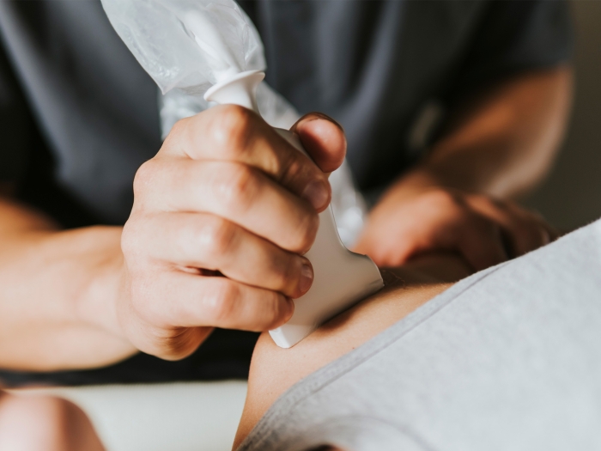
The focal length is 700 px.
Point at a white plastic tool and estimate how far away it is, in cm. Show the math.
Location: (323, 253)
Edge pixels: (240, 73), (338, 313)
Apparent size = √((338 − 240)² + (313 − 73)²) = 259 px
Real size ≈ 10.0 cm
Distance from the camera = focal length × real size / apparent size = 700 × 10.0 / 259 = 27.0 cm
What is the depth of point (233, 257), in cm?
24.1
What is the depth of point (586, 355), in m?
0.234
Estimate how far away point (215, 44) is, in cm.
25.1
